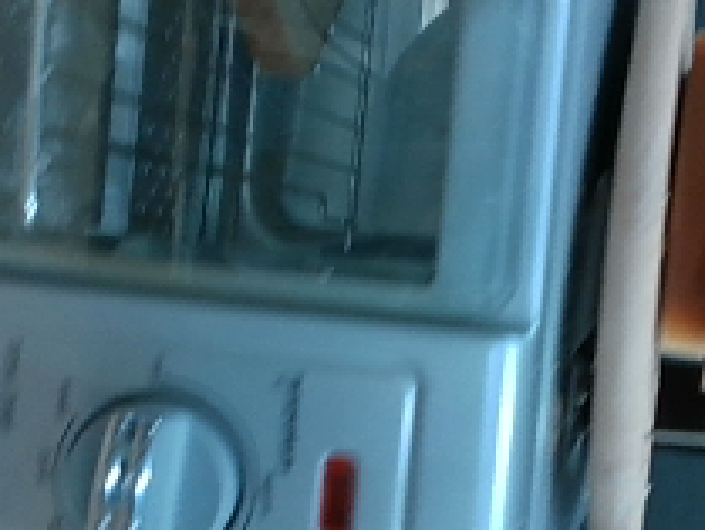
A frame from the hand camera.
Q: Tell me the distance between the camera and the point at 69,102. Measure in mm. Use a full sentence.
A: The scene depth at the point at 69,102 is 265 millimeters.
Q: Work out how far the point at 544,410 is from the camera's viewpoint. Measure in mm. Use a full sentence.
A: The camera is separated from the point at 544,410 by 231 millimeters.
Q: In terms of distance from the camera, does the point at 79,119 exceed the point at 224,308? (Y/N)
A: Y
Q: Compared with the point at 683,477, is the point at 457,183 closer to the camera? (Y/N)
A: Y
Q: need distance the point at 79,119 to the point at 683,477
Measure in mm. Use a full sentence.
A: As the crow flies, the point at 79,119 to the point at 683,477 is 364 millimeters.
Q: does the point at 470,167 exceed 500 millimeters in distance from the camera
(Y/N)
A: N
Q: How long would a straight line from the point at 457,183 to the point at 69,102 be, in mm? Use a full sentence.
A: A straight line from the point at 457,183 to the point at 69,102 would be 106 millimeters long.
